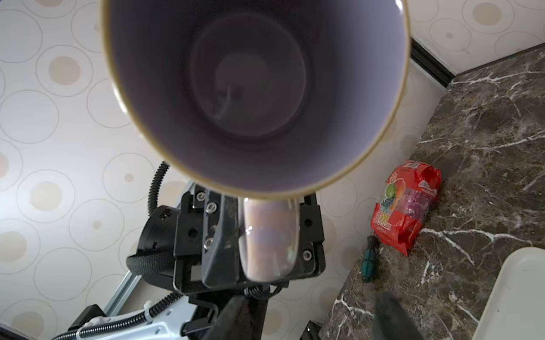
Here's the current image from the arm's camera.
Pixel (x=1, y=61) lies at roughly 658 millimeters from the camera.
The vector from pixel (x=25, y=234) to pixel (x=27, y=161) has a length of 140 millimeters.
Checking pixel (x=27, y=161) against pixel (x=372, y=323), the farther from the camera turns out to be pixel (x=27, y=161).
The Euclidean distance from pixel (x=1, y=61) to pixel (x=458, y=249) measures 938 millimeters.
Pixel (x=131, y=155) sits 700 millimeters from the camera.
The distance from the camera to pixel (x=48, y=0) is 661 millimeters.
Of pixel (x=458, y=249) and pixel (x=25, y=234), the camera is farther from pixel (x=25, y=234).
